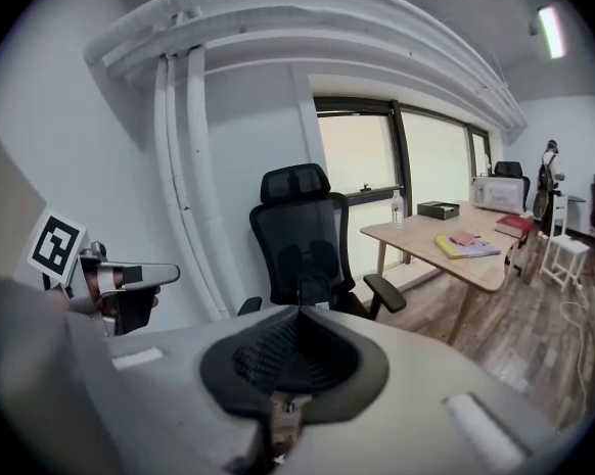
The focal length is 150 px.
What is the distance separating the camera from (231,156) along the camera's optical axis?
0.783 meters

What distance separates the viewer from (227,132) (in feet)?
2.420

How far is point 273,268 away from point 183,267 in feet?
2.065

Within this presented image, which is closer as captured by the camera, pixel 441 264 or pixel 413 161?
pixel 441 264

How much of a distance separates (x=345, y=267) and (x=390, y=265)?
43.64 inches

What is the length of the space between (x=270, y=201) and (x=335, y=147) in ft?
2.635

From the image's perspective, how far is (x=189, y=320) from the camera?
3.033ft

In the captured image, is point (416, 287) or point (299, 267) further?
point (416, 287)

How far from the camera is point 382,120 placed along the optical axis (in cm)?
110.9

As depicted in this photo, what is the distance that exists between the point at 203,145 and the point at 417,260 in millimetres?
2143

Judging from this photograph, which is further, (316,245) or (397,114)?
(397,114)

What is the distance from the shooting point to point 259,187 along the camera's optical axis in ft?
2.808

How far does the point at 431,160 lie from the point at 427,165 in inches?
4.36

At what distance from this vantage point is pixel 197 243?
0.677m

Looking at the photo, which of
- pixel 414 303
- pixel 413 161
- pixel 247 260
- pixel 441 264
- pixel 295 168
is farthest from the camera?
pixel 413 161

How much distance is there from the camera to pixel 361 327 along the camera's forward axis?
7.6 centimetres

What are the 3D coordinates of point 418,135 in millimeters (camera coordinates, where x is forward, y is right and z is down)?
(1193, 1300, -1081)

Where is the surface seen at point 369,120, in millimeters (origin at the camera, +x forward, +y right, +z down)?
(1095, 648, -1053)

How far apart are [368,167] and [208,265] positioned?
1429mm

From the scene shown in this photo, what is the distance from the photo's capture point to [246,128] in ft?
2.455

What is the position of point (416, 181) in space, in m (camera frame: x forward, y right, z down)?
(1.312, 1.246, -0.576)

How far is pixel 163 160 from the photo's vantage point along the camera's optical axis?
20.82 inches

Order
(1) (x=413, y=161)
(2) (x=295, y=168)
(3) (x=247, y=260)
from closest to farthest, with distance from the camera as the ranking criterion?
(2) (x=295, y=168) < (3) (x=247, y=260) < (1) (x=413, y=161)
